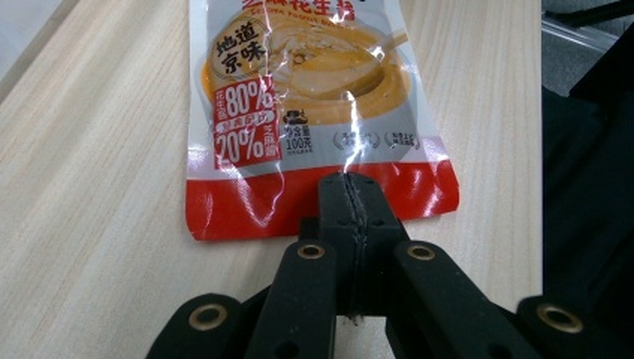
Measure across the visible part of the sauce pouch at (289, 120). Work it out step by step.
Real size ≈ 9.0 cm
Endpoints: (190, 120), (429, 120)
Size in the image = 429 − 190 = 239 px
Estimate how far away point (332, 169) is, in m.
0.099
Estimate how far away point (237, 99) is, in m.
0.111
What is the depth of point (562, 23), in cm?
119.8
